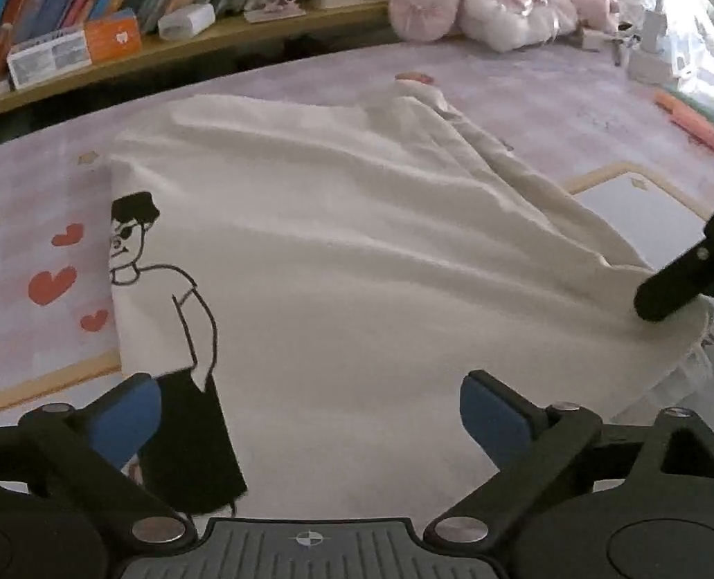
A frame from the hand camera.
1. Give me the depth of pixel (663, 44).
Pixel (663, 44) appears at a camera distance of 44.4 cm.
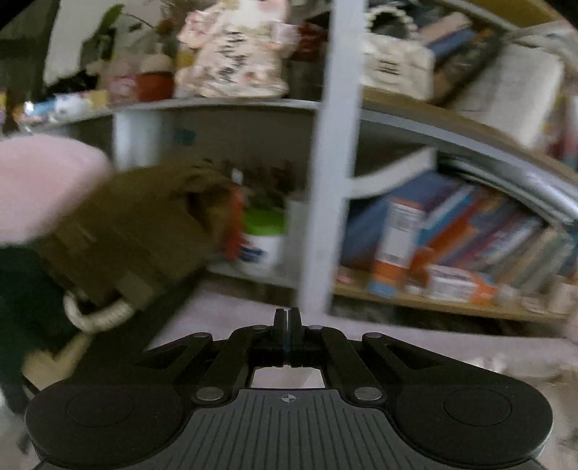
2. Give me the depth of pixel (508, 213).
Pixel (508, 213) appears at a camera distance of 36.3 cm.
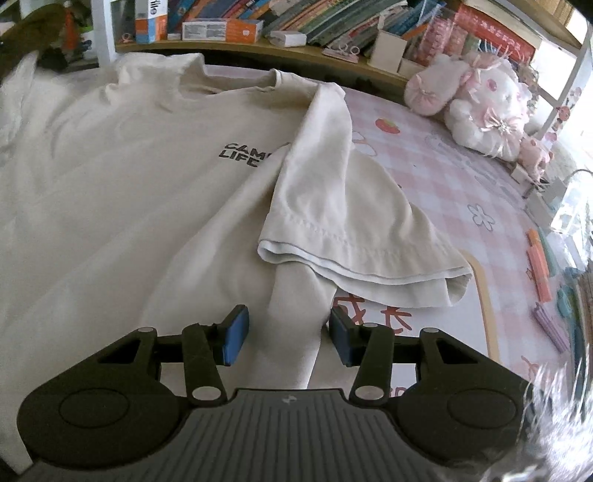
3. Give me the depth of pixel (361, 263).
Pixel (361, 263) appears at a camera distance of 16.0 cm.
